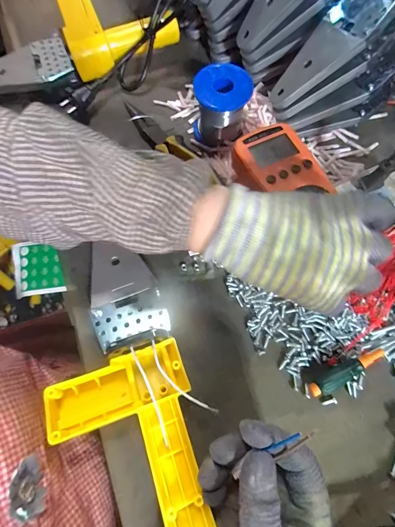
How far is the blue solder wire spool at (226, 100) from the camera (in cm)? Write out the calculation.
Edges: (217, 63), (217, 146)
Real size across the view ≈ 9.4 cm
Size in pixels = 146 - 63 = 83 px
Focal length ≈ 280 px
Depth = focal length · real size / size in pixels = 280 · 9.4 / 83 = 31.7 cm
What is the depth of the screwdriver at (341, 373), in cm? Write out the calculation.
Edges: (308, 393), (384, 352)
Real size across the view ≈ 7.9 cm
Size in pixels = √((384 - 308)² + (393 - 352)²) = 86 px
Depth = focal length · real size / size in pixels = 280 · 7.9 / 86 = 25.7 cm
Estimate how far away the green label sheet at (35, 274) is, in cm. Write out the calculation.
Edges: (29, 242), (36, 295)
Real size across the view ≈ 5.7 cm
Size in pixels = √((36 - 29)² + (295 - 242)²) = 53 px
Depth = focal length · real size / size in pixels = 280 · 5.7 / 53 = 30.1 cm
